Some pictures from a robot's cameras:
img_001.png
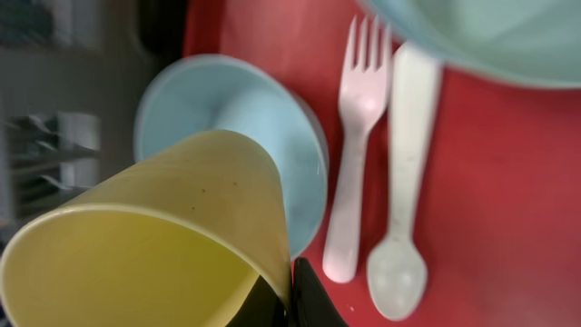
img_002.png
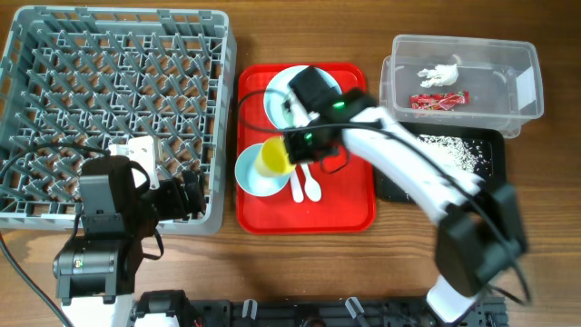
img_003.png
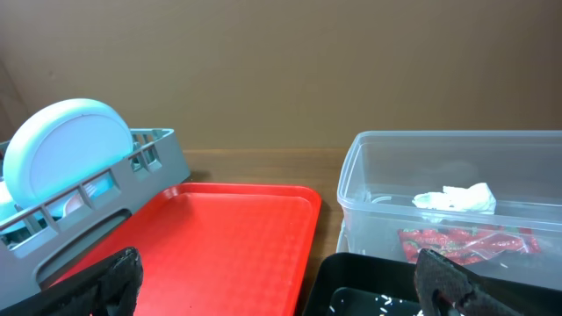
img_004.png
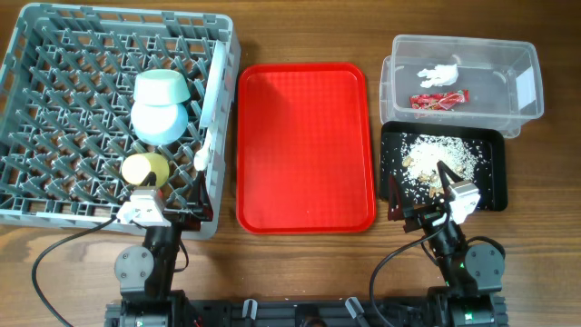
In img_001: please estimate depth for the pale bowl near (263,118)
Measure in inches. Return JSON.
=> {"result_in": 7.4}
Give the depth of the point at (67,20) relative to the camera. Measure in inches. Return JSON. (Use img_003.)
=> {"result_in": 26.3}
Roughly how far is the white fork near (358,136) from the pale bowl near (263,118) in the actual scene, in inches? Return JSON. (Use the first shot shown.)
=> {"result_in": 2.4}
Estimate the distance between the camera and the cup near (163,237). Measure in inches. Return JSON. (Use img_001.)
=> {"result_in": 4.6}
